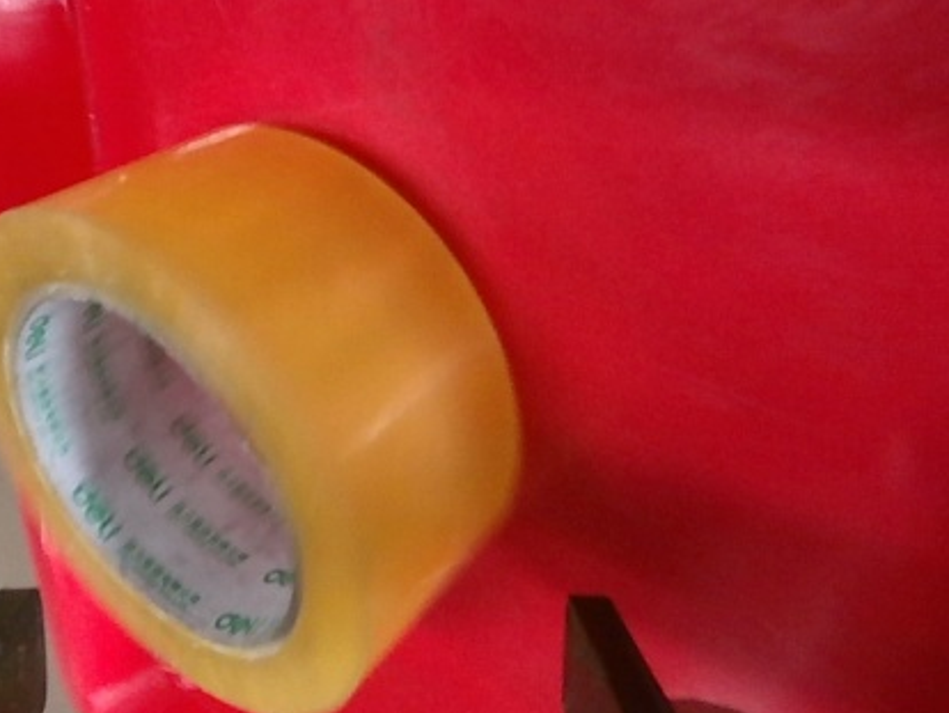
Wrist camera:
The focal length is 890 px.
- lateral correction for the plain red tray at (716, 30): Right.
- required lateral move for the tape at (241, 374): Left.
